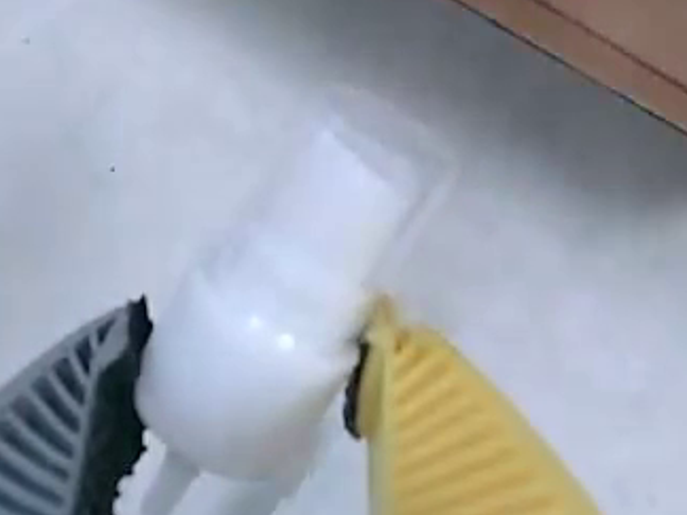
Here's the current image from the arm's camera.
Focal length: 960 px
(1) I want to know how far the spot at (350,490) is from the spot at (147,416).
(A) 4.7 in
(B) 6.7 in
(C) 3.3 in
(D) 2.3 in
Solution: (A)
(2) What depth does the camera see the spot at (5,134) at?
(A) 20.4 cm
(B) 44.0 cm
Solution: (A)
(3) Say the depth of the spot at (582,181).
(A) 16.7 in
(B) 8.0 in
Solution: (B)
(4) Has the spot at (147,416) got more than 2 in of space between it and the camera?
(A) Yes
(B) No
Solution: (A)
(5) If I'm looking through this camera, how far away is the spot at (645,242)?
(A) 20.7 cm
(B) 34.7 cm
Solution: (A)
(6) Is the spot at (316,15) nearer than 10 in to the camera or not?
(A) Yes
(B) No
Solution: (A)
